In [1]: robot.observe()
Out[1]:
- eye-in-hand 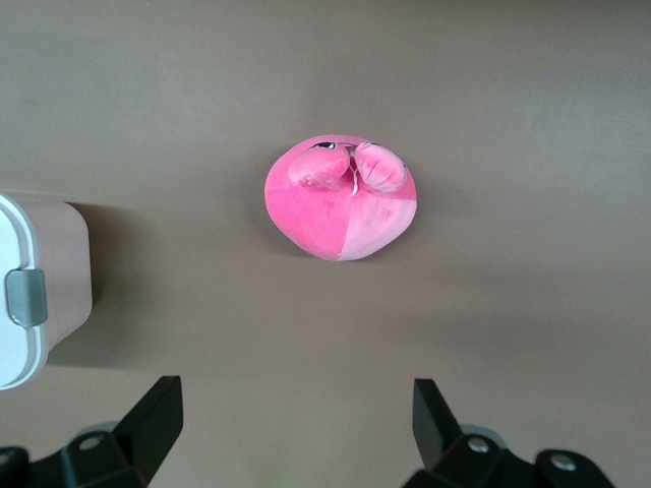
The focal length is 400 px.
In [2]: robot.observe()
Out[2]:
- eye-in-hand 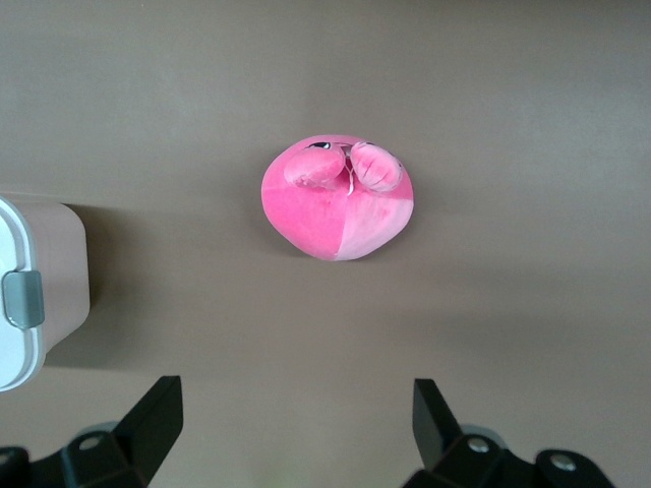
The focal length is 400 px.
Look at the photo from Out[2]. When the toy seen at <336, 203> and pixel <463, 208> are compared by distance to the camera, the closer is the toy seen at <336, 203>.
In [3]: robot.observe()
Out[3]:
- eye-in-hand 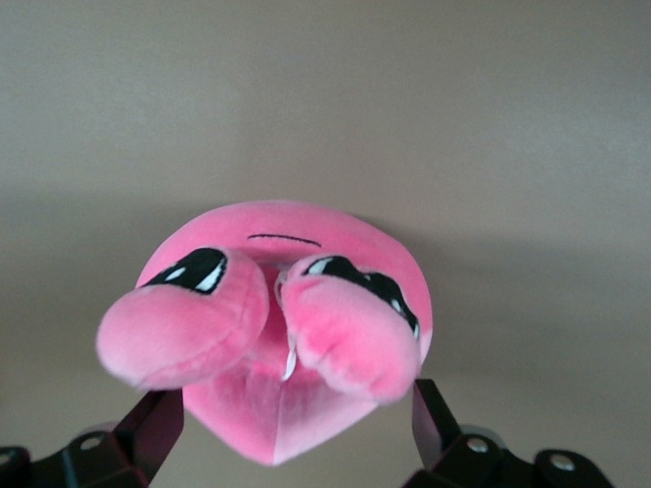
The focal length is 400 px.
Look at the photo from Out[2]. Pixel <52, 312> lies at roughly 48 cm from the camera.
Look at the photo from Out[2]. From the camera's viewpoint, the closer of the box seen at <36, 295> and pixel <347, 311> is the box seen at <36, 295>.
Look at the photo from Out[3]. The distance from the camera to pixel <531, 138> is 29 cm.
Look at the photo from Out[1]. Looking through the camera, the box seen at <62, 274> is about 50 cm away.
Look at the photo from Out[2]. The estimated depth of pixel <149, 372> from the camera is 61 cm.
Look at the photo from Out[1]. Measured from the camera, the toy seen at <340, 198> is 41 cm away.
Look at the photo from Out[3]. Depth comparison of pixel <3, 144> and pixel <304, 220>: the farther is pixel <3, 144>.
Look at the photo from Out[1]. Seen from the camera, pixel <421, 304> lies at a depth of 58 cm.
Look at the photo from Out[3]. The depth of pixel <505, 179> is 29 cm.
